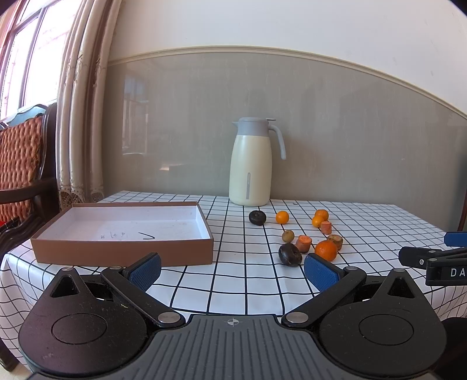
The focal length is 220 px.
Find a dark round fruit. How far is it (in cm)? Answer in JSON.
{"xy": [289, 253], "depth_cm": 34.1}
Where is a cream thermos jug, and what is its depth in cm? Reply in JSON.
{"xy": [252, 155], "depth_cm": 63.3}
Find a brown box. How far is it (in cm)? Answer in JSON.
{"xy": [88, 234], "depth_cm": 39.1}
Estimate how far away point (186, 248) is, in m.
0.327
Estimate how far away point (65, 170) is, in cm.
63.6
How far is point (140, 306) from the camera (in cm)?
6.4
